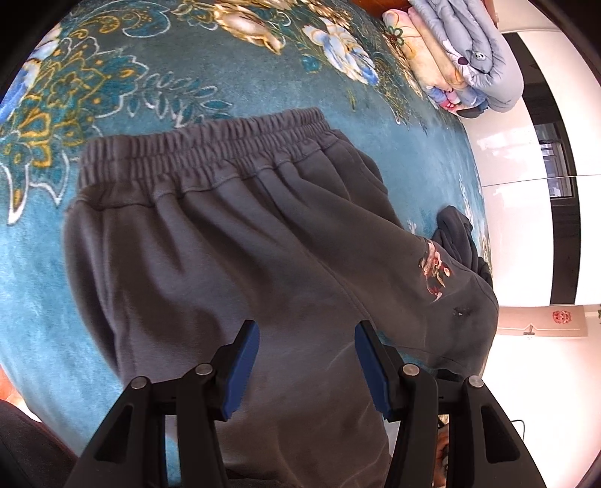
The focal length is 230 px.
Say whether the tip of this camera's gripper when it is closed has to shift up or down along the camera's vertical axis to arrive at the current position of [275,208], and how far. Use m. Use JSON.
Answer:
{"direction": "up", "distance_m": 0.073}

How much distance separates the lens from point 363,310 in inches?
7.91

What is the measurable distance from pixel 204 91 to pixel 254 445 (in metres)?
0.305

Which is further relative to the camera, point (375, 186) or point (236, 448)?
point (375, 186)

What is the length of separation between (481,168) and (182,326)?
1826 mm

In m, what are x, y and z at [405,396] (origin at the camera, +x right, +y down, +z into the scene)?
(0.034, 0.045, 0.064)

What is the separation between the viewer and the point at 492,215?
1.265m

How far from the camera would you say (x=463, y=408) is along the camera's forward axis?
53mm

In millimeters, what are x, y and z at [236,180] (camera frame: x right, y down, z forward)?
(-41, -51, 130)

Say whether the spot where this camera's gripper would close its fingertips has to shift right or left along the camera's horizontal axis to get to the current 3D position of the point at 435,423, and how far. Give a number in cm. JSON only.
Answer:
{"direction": "right", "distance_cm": 3.8}

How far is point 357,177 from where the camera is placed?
0.207m

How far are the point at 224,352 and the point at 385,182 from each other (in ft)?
1.041

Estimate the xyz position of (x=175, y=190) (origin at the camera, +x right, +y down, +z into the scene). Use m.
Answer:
(-0.070, -0.040, 0.108)

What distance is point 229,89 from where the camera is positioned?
16.0 centimetres

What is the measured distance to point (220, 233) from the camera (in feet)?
0.421

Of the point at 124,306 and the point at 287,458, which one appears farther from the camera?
the point at 287,458

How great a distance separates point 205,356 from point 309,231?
113 millimetres

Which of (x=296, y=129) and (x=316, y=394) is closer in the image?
(x=296, y=129)

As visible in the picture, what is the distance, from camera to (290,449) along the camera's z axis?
0.173m

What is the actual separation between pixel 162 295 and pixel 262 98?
0.201 metres

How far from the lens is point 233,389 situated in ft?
0.235

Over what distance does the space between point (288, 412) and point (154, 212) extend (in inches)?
7.41

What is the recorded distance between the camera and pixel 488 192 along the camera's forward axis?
121.7cm

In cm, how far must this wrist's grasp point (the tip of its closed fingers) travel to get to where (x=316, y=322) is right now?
5.1

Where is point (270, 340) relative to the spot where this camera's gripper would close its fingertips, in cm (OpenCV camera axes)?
(-2.4, 2.1, 3.0)

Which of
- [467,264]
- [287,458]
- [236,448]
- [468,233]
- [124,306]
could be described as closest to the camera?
[124,306]

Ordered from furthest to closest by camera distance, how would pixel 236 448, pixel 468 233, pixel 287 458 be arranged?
1. pixel 468 233
2. pixel 287 458
3. pixel 236 448
